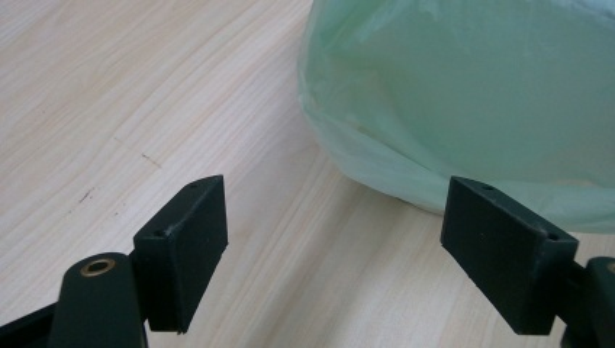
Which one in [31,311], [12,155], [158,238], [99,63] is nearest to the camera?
[158,238]

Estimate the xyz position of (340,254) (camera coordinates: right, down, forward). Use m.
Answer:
(0.021, 0.052, 0.205)

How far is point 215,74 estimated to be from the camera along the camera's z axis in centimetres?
26.0

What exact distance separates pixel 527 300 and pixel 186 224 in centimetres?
7.9

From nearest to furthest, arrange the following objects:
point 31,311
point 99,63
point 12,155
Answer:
point 31,311
point 12,155
point 99,63

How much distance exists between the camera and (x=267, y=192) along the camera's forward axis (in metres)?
0.220

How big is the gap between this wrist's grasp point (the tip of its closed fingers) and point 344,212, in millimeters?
106

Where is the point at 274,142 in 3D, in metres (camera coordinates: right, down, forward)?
(-0.025, -0.024, 0.236)

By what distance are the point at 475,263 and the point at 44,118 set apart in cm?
29.7

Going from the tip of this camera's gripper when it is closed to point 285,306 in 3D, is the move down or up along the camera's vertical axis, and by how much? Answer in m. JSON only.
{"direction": "down", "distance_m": 0.073}

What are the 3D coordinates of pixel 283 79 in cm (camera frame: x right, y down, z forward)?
(-2.0, -7.9, 26.0)

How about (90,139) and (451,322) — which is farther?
(90,139)

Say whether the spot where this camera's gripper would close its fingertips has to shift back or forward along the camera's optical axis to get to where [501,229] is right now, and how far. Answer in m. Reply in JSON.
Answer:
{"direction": "back", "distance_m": 0.037}

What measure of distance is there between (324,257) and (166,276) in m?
0.145

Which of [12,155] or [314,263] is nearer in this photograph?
[314,263]

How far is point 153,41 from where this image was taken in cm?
27.2

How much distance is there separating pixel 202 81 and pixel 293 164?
105 mm

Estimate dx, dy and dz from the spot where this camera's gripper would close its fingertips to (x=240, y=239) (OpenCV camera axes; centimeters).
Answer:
(-5.4, 3.6, 9.3)

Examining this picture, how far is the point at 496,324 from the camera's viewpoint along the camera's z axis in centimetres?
19.1

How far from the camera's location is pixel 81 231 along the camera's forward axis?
8.08 inches

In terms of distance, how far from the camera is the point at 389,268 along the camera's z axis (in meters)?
0.202

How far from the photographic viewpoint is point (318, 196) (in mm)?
220

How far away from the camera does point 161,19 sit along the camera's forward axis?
0.283 metres

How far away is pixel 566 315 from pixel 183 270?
0.084 m

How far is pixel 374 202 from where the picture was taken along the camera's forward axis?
0.722 feet

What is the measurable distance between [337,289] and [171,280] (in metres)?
0.145

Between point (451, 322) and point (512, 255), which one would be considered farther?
point (451, 322)
